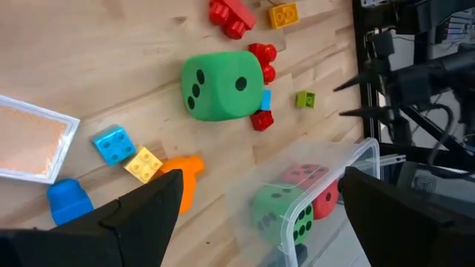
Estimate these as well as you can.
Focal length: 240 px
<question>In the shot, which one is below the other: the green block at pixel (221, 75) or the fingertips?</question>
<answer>The fingertips appear below the green block at pixel (221, 75) in the shot.</answer>
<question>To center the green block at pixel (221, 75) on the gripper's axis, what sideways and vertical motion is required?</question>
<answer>To point right at the green block at pixel (221, 75), I need to shift 0.031 meters to the left and 0.028 meters up.</answer>
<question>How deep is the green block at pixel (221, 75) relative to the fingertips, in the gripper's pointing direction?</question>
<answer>The gripper's remaining advance to be level with the green block at pixel (221, 75) is 0.175 meters.</answer>
